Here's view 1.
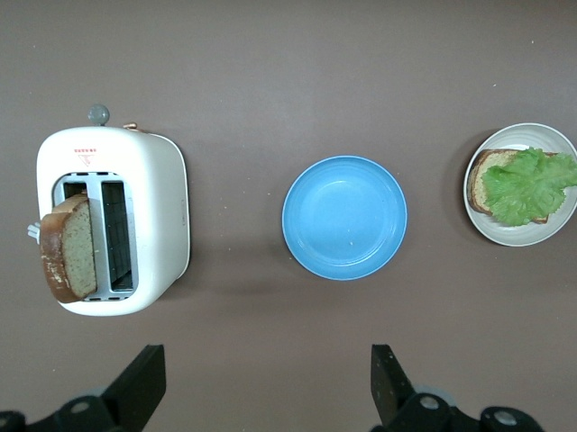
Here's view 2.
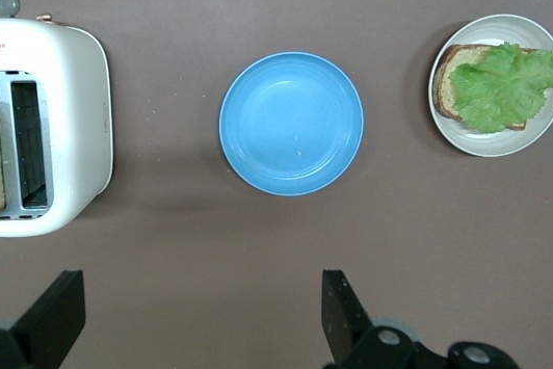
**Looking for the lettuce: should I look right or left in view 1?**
right

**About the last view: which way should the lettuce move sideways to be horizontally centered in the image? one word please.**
left

